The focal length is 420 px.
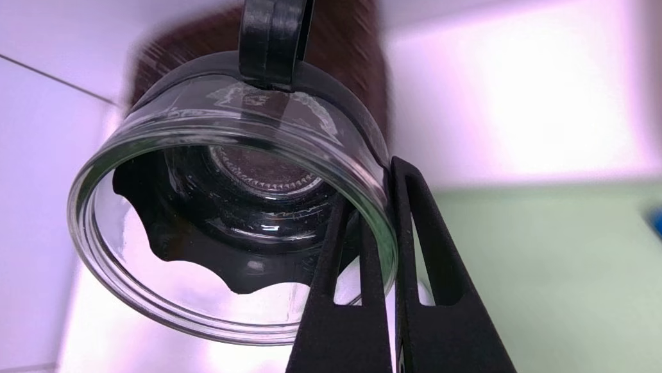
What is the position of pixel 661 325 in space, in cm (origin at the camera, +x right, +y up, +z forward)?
(21.4, -9.0, 26.0)

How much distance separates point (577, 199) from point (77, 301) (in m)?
0.639

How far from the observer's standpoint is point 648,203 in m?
0.280

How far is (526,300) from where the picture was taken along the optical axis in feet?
0.997

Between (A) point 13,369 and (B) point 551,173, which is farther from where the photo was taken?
(A) point 13,369

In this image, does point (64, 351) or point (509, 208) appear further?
point (64, 351)

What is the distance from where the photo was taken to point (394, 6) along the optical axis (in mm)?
390

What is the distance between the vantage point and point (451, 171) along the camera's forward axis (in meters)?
0.360

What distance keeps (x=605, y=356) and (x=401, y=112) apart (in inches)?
10.11

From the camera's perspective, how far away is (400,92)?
1.348ft

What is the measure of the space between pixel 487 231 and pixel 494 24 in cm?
19.1

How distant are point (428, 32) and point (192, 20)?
0.782 ft

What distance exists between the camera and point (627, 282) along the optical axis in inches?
10.82

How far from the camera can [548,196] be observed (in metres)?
0.313

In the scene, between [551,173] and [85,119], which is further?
[85,119]

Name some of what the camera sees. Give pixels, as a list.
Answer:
- black insert (229, 216)

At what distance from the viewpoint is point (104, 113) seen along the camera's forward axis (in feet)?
2.204

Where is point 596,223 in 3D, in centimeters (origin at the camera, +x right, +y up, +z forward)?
(19.1, -2.7, 29.3)
